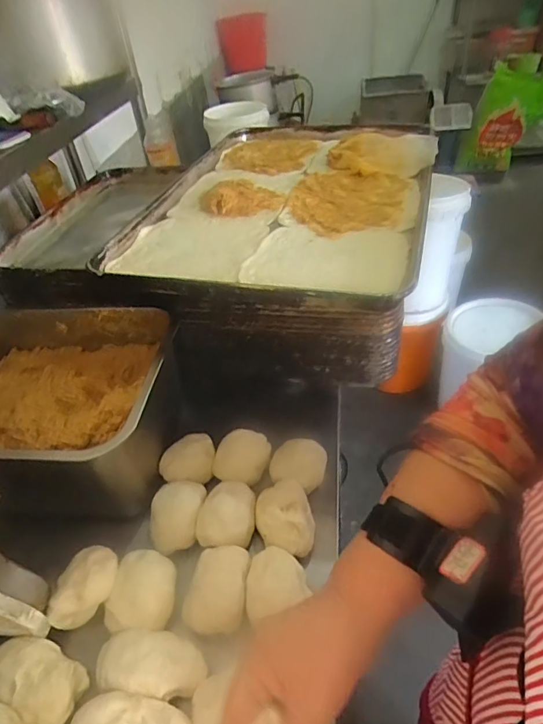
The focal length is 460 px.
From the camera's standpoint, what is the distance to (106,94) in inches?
41.37

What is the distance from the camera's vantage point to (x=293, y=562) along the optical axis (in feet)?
1.537

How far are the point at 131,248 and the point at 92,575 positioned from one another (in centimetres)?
41.3

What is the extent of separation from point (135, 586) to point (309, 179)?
0.629 meters

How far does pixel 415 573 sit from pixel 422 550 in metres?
0.017

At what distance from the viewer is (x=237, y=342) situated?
0.660m

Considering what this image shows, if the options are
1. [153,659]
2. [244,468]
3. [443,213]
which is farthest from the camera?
[443,213]

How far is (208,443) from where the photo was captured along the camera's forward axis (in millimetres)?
587

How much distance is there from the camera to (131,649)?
42.0cm

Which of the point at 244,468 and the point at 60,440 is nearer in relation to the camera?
the point at 60,440

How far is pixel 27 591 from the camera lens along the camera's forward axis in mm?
437

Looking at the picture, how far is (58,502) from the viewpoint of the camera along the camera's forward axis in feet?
1.786

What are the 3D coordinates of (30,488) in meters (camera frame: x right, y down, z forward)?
(-0.273, 0.144, 0.526)

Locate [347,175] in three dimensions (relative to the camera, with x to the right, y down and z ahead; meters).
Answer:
(0.126, -0.307, 0.765)

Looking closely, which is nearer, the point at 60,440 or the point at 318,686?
the point at 318,686

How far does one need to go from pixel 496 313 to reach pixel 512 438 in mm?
1433

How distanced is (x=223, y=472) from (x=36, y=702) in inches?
10.66

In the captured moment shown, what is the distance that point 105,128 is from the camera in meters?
1.426

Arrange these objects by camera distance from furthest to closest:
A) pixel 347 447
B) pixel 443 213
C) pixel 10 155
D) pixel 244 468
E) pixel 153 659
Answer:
pixel 347 447, pixel 443 213, pixel 10 155, pixel 244 468, pixel 153 659

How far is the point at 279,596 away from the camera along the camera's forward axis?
44.0 centimetres

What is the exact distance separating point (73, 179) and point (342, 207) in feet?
3.411

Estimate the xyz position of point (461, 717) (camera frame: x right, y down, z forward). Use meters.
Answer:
(0.141, 0.265, 0.346)

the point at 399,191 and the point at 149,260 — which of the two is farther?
the point at 399,191
